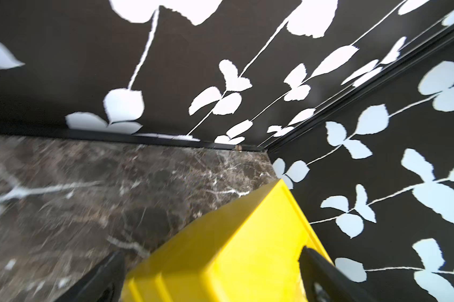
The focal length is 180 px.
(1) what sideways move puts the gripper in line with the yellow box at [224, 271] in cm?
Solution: My estimate is 1.1 cm to the right.
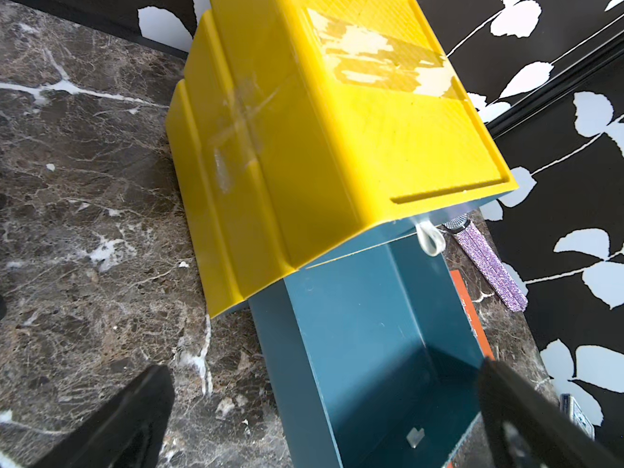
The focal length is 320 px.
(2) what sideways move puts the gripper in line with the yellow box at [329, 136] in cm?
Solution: My estimate is 0.4 cm to the right.
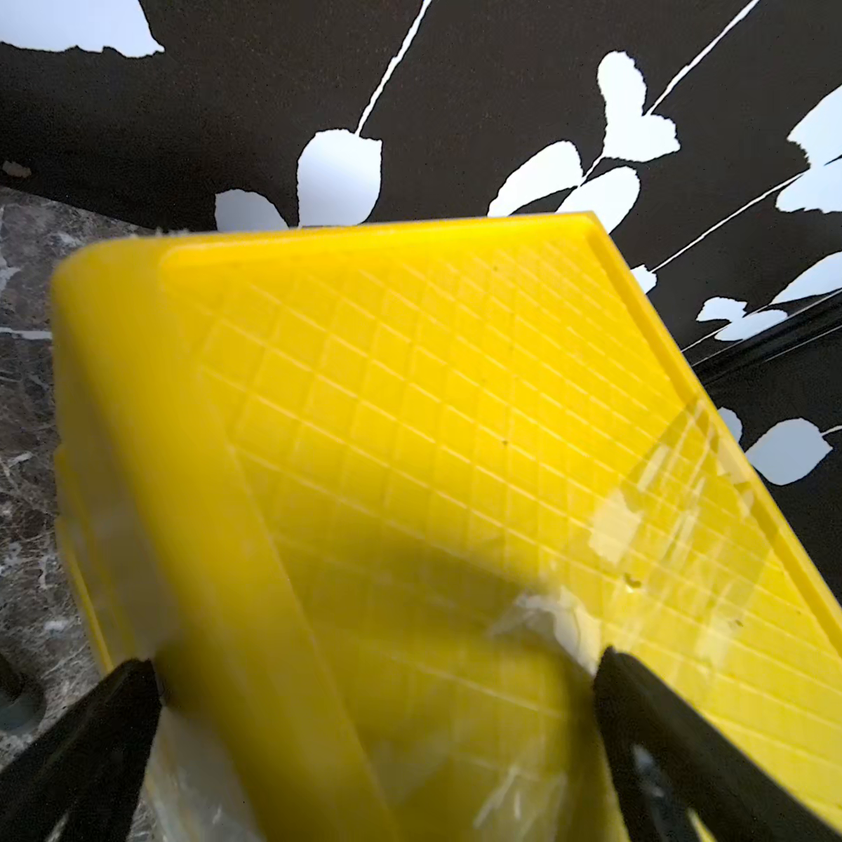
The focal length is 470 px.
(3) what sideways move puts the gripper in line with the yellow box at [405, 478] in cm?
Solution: My estimate is 0.7 cm to the right.
